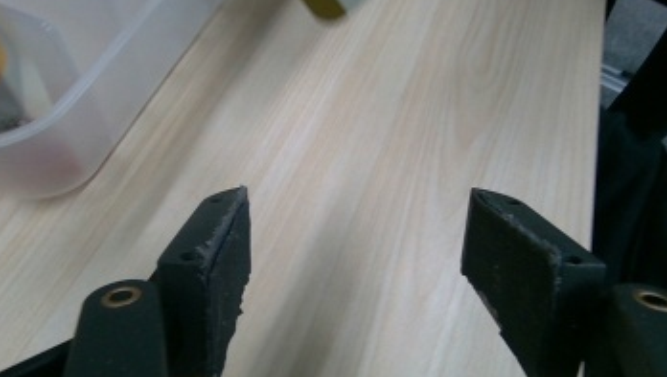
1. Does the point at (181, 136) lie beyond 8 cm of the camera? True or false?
true
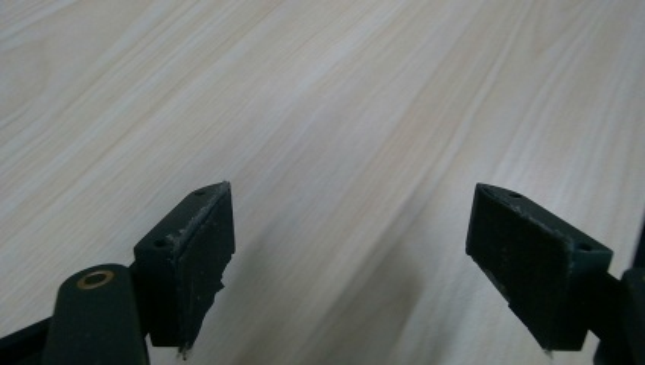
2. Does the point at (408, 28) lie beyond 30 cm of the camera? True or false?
false
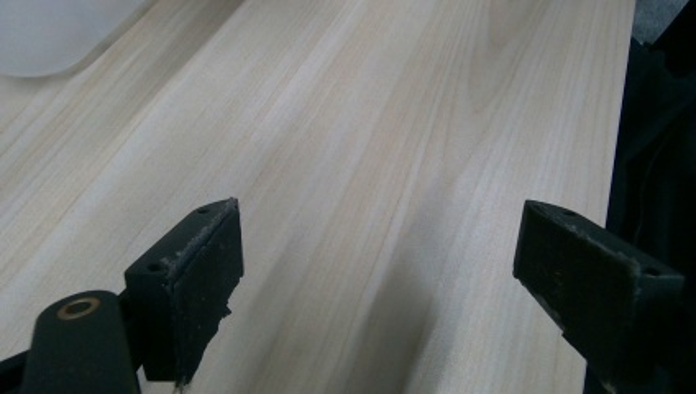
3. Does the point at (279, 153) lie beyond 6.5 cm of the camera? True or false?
true
